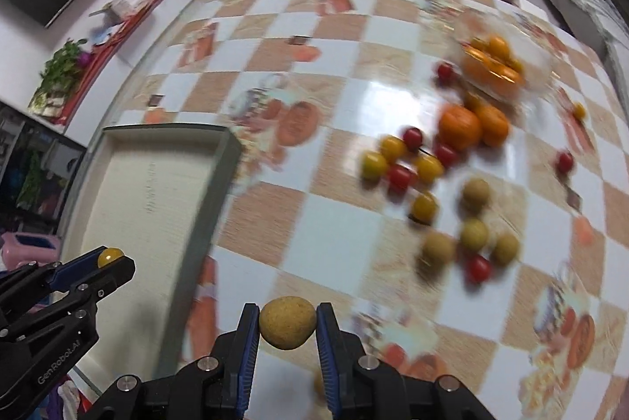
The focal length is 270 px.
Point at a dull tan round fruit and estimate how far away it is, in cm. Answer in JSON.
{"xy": [286, 320], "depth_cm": 10.8}
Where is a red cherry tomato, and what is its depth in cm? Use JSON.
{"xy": [477, 266], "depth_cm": 15.7}
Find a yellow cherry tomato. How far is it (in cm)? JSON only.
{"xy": [375, 164], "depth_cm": 19.0}
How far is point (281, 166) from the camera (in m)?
0.231
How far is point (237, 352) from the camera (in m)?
0.082
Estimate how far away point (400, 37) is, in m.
0.224
